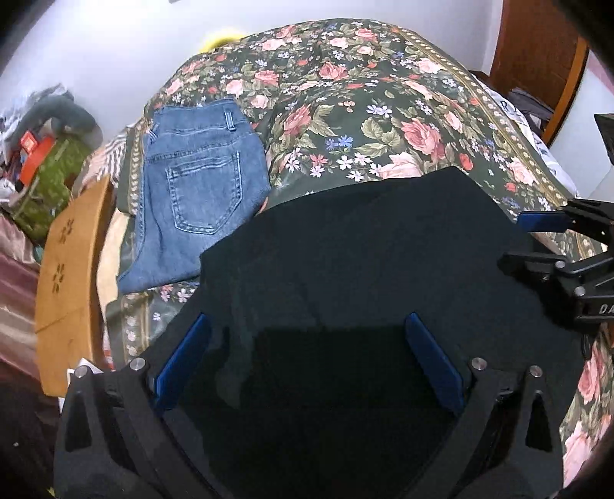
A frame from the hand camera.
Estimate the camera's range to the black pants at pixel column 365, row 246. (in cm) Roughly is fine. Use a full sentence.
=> The distance from the camera to the black pants at pixel column 365, row 246 is 13 centimeters.
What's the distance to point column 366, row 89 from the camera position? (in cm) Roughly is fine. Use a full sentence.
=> In camera coordinates, point column 366, row 89 has a depth of 23 centimeters.
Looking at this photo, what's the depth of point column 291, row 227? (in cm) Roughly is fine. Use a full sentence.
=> Point column 291, row 227 is at a depth of 14 centimeters.
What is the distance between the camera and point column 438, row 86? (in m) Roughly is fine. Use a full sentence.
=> The distance from the camera to point column 438, row 86 is 0.31 meters.
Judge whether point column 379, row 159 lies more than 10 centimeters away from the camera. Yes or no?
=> Yes
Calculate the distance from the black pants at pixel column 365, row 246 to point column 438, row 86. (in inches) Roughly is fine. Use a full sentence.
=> The Euclidean distance from the black pants at pixel column 365, row 246 to point column 438, row 86 measures 16 inches.
